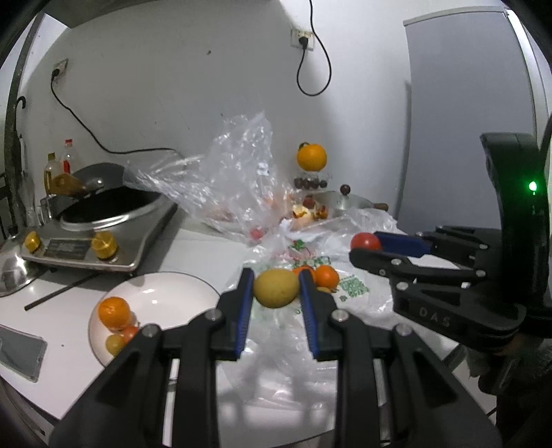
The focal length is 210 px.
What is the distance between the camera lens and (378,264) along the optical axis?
14.2cm

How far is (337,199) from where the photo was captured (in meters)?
0.523

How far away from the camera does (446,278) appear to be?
0.302 ft

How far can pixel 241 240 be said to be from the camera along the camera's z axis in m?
0.444

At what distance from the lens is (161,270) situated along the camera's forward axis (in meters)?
0.328

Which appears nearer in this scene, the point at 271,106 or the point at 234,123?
the point at 234,123

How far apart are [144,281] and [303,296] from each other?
0.263m

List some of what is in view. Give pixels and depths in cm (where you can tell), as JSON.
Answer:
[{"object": "yellow-green fruit", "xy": [276, 287], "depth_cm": 10.5}, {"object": "crumpled clear bag", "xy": [238, 179]}, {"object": "printed plastic bag", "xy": [351, 286], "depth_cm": 31.7}, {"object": "white table", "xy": [206, 244], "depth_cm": 42.7}, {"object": "white plate", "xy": [165, 296], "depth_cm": 25.4}, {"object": "cooker", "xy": [96, 241], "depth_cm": 21.6}]

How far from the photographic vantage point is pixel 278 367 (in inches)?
7.08

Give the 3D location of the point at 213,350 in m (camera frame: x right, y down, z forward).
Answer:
(-0.022, 0.046, 0.064)

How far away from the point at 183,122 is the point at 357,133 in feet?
2.189

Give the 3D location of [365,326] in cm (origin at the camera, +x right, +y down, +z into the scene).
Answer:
(3.5, 4.0, 6.9)

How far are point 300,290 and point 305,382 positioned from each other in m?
0.135

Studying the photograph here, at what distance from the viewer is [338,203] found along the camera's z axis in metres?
0.502

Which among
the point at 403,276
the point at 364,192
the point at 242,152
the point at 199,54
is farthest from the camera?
the point at 364,192

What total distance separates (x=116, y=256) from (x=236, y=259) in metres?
0.215

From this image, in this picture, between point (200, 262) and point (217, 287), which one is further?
point (200, 262)

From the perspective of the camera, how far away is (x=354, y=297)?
0.290m
